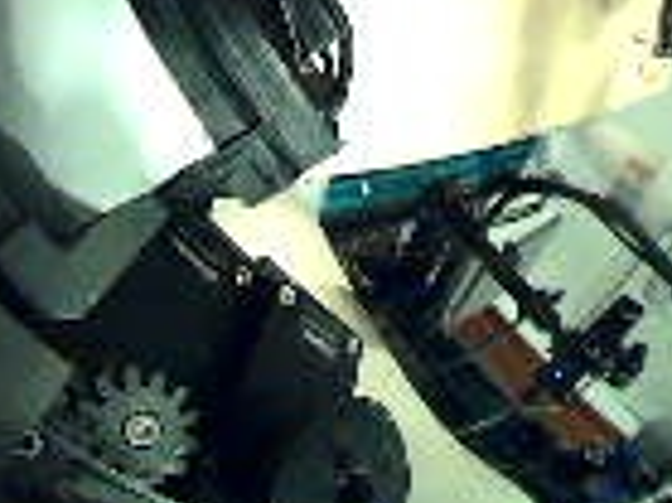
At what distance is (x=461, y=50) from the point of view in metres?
0.23

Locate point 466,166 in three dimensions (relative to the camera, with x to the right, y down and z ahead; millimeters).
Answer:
(152, -88, 438)

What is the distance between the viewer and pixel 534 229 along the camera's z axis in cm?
137.6

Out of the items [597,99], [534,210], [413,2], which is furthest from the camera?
[534,210]

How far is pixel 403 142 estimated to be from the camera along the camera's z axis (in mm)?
281

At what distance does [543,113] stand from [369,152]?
0.22 metres

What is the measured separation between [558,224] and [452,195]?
1214 millimetres

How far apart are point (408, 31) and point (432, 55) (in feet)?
0.10

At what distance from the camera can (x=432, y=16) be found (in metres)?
0.20

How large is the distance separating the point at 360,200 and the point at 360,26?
0.22 meters

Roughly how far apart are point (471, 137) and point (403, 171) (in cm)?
8.4

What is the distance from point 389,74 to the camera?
8.68 inches

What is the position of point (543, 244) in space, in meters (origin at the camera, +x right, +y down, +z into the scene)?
(0.786, 0.061, 1.485)

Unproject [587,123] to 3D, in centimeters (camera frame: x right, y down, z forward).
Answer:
(34.1, -12.3, 44.7)

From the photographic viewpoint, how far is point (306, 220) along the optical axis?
28.4 cm

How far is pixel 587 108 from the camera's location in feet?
1.35

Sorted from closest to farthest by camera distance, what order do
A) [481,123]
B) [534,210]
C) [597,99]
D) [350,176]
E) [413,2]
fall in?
[413,2]
[481,123]
[350,176]
[597,99]
[534,210]

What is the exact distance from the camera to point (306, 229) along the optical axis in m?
0.28

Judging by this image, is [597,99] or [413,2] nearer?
[413,2]

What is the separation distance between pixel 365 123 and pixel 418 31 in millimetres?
73

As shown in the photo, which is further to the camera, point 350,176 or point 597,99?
point 597,99

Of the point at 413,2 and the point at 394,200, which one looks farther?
the point at 394,200

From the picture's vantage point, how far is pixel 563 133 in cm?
46.4
